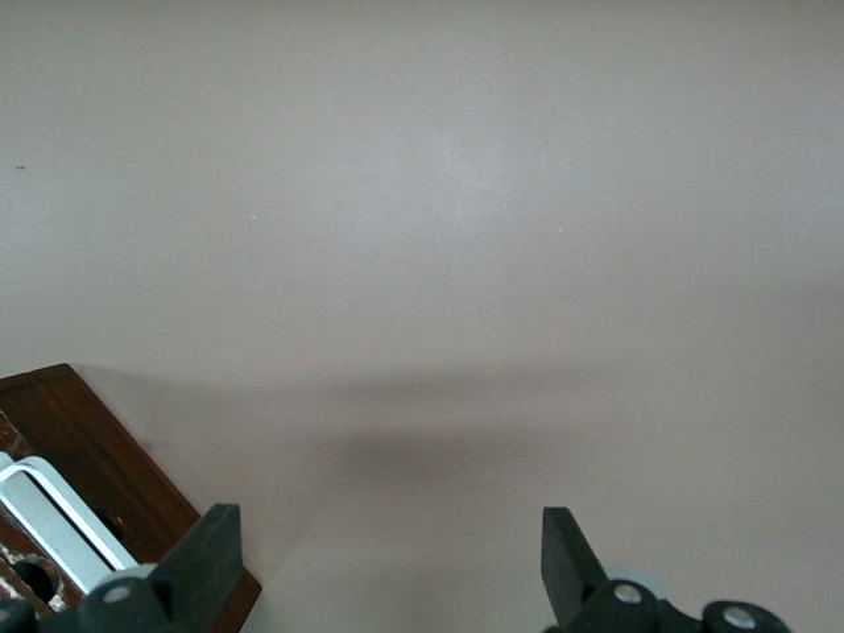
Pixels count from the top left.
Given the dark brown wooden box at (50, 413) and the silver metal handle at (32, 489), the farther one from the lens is the dark brown wooden box.
